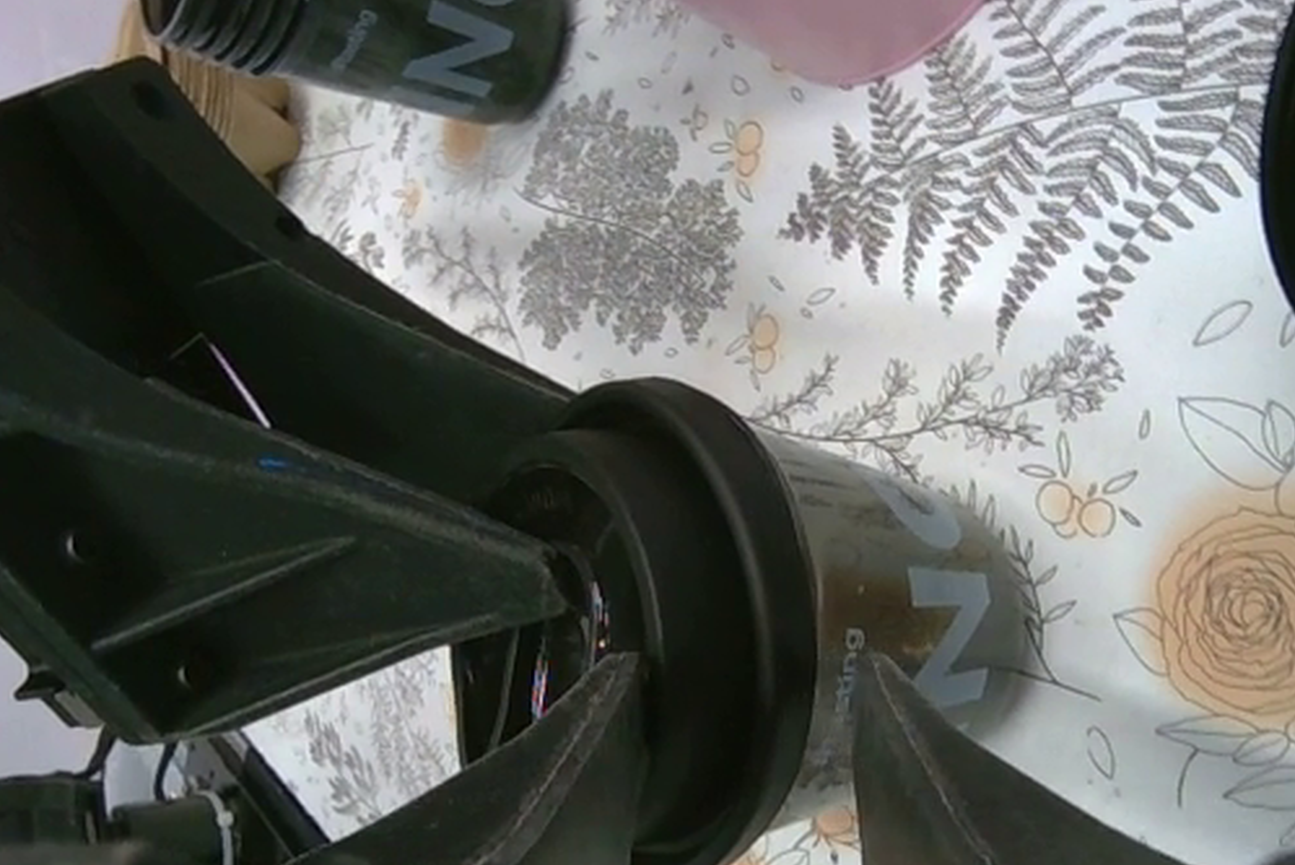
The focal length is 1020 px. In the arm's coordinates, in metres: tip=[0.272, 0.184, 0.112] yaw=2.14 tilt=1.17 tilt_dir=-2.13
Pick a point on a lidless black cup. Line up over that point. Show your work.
Lidless black cup: at (419, 9)
Where the gripper would land: (778, 677)
Gap right in the picture ≈ -0.185 m
Gap up in the picture ≈ 0.208 m
Picture right, in the arm's axes = (cos(yaw), sin(yaw)) = (cos(2.14), sin(2.14)) = (-0.539, 0.842)
Picture up, in the arm's axes = (-sin(yaw), cos(yaw)) = (-0.842, -0.539)
Move = gap right · picture right + gap up · picture up = -0.185 · (-0.539, 0.842) + 0.208 · (-0.842, -0.539) = (-0.075, -0.268) m
Goal = tip + move = (0.272, 0.184) + (-0.075, -0.268) = (0.197, -0.084) m
Distance to move = √((-0.075)² + (-0.268)²) = 0.278 m
Lined up before the move (within 0.02 m)? 0.278 ≥ 0.02, so no
